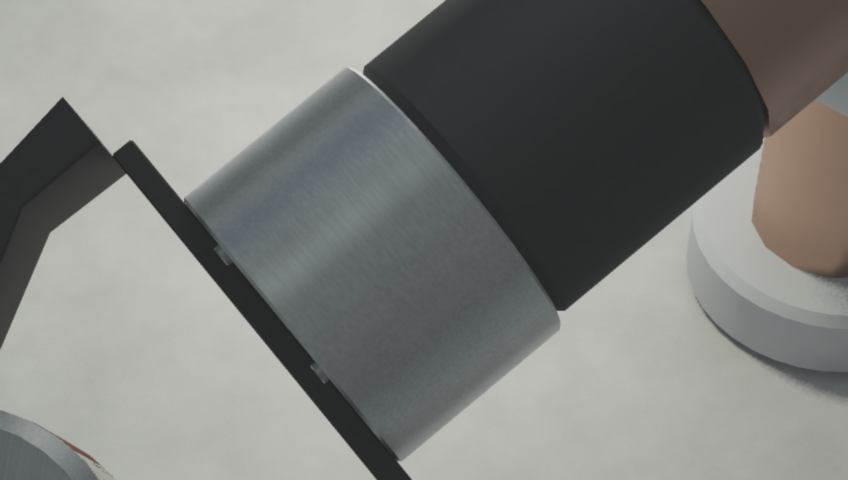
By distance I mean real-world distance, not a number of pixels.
distance from pixel (722, 197) to pixel (727, 225)	0.7 inches
pixel (722, 197) depth value	35.6 inches
Distance (pixel (330, 64), pixel (737, 177))	8.6 inches
range delta pixel (330, 64) minus pixel (725, 308)	5.2 inches
